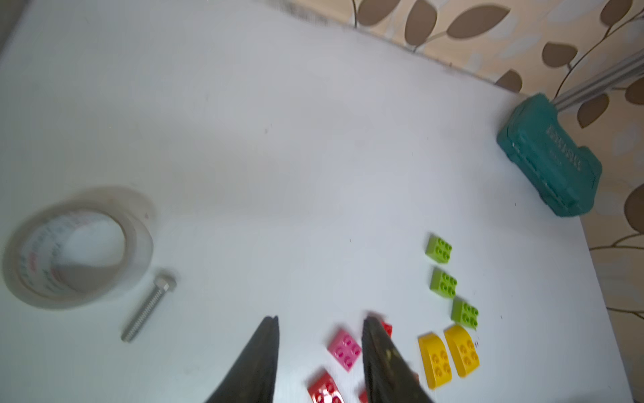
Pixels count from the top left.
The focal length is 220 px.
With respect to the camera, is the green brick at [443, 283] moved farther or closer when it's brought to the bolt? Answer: Closer.
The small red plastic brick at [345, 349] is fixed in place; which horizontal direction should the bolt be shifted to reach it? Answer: Right.
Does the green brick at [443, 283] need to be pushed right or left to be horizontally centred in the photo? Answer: Left.
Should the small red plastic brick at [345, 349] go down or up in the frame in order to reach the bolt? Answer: Up.
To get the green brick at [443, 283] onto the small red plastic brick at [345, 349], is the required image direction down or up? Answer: Down.
